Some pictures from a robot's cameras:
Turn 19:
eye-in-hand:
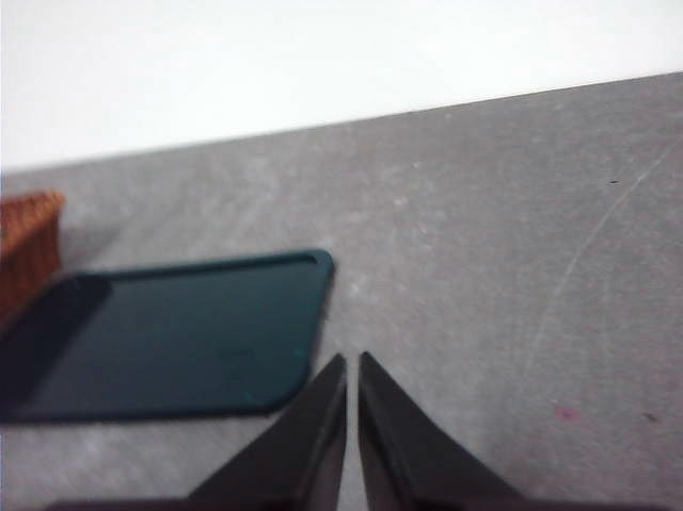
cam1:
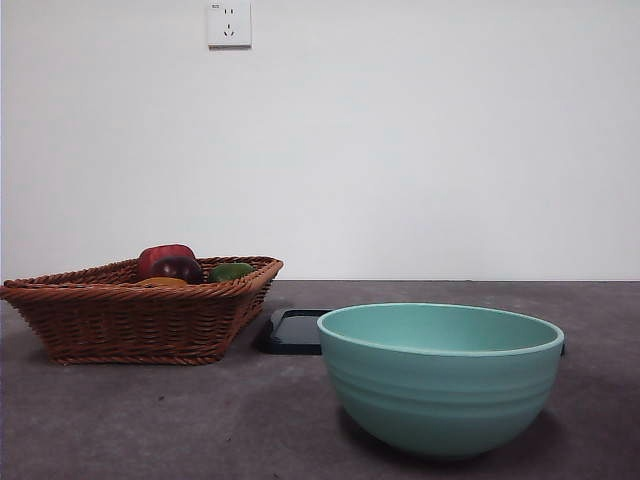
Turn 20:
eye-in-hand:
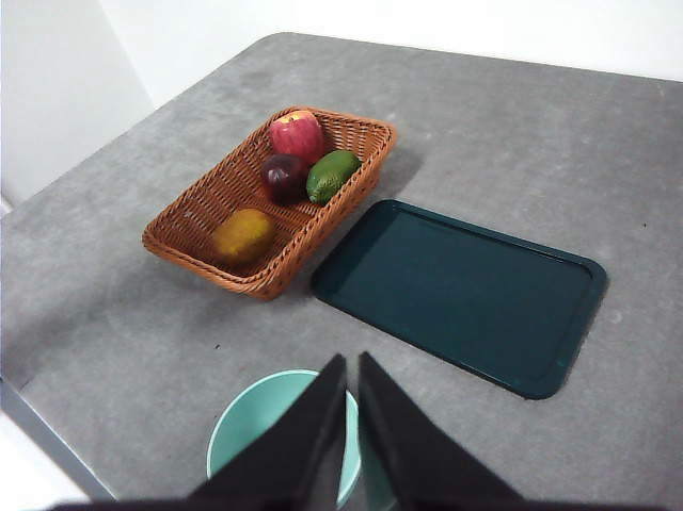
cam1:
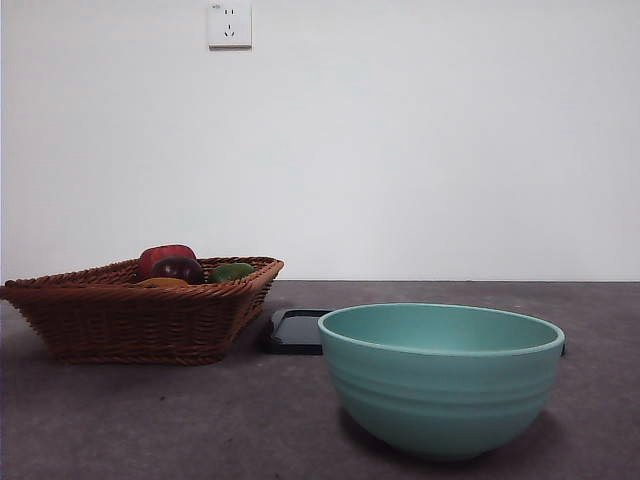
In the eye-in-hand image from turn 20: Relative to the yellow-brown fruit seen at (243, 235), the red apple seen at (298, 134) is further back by 0.081 metres.
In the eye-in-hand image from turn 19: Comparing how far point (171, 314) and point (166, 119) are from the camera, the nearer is point (171, 314).
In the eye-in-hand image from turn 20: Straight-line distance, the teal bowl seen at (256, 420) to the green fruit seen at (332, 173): 0.291 metres.
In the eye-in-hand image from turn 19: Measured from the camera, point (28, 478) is 0.269 metres away.
